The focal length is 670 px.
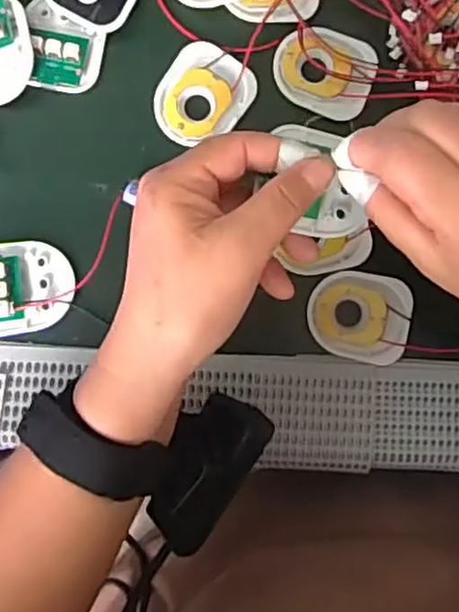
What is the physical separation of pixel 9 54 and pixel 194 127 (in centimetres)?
10.8

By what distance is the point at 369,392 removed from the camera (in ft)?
1.25

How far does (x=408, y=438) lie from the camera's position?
387mm

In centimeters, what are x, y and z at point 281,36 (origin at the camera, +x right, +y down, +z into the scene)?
(3.0, -15.8, 37.7)

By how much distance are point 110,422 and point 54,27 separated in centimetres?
23.4

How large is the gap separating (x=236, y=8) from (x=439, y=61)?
121 mm

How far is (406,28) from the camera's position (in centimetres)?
35.7

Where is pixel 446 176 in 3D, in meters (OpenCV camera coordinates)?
(0.081, -0.048, 0.240)

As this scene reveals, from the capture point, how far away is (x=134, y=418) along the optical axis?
28.1 cm

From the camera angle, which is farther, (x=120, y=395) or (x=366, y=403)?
(x=366, y=403)

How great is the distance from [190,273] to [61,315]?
0.14 metres

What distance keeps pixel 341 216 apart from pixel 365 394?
0.383 ft

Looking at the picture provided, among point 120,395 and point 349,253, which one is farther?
point 349,253

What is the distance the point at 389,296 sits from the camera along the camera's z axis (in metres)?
0.38

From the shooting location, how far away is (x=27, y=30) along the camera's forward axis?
0.37 meters

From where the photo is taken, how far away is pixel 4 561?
30.4 cm

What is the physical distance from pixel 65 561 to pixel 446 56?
321mm

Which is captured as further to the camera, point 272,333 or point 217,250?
point 272,333

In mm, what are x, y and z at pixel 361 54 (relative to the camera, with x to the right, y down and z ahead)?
(77, -148, 374)

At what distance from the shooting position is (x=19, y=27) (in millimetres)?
370

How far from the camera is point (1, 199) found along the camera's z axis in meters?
0.39
